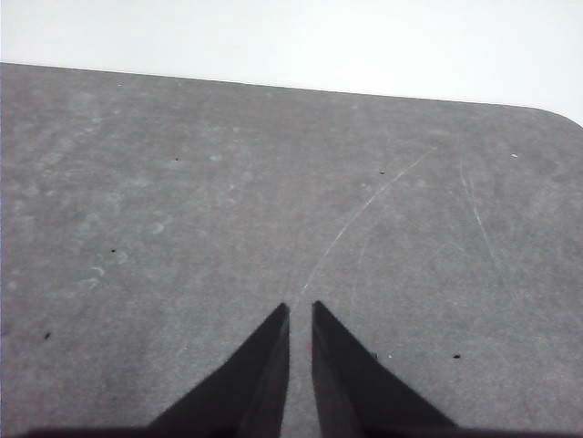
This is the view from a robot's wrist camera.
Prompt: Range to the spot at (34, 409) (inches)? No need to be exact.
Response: 8 in

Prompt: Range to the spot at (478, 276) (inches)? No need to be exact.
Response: 13 in

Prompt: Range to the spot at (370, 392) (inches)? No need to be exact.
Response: 3 in

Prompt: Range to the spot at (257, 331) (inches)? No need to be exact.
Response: 4 in

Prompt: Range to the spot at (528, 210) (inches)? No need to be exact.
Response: 17 in

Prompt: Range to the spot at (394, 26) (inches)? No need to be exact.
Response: 25 in

